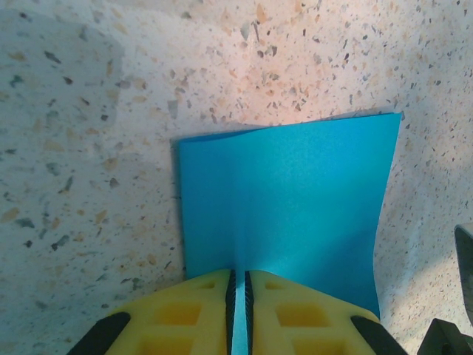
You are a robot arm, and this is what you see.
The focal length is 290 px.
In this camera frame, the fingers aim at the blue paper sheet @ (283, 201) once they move up.
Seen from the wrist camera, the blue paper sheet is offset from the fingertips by 1.4 centimetres right.
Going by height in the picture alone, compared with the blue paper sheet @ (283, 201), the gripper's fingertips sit lower.
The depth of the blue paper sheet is 9.6 centimetres.
